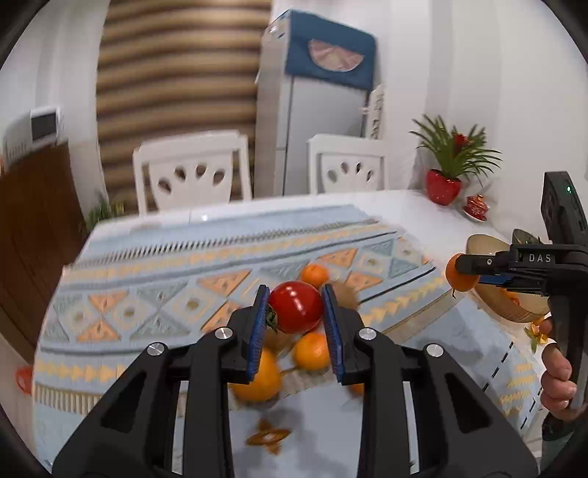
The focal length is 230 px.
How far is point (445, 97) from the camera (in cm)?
66.1
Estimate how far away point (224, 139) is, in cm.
63.2
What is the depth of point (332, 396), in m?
0.193
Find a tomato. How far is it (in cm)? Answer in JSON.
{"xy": [296, 307], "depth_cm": 10.1}
